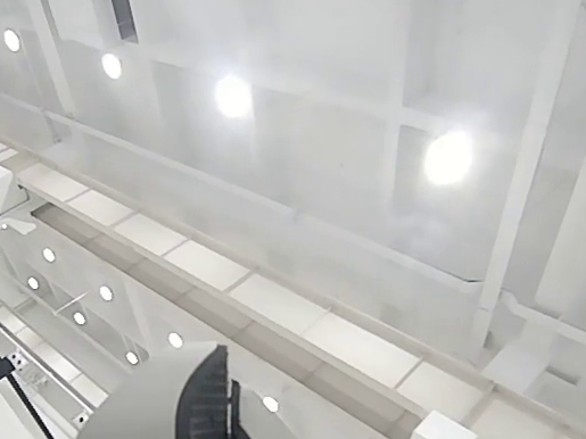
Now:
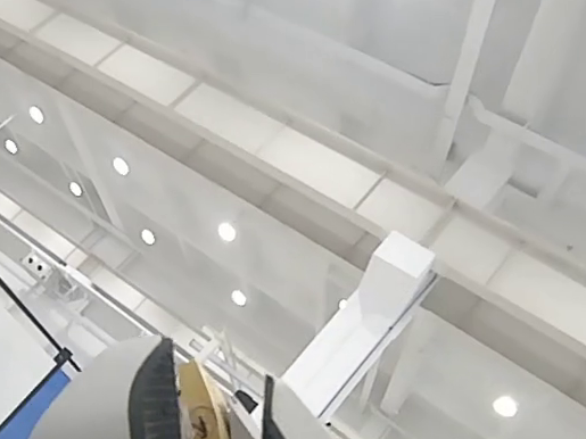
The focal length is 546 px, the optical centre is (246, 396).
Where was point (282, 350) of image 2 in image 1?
out of view
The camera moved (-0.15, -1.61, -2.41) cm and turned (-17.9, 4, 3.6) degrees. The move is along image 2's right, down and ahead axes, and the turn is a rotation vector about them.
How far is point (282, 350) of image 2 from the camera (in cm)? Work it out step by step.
In image 1: out of view, so can't triangulate
Estimated depth ~ 739.9 cm
